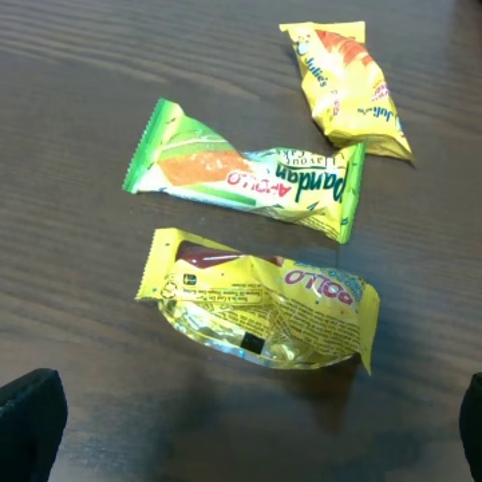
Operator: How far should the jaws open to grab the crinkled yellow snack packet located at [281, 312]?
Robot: 4.8 centimeters
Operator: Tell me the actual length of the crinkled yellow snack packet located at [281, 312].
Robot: 10.3 centimeters
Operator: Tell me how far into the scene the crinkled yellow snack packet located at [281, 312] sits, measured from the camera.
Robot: 18.4 centimeters
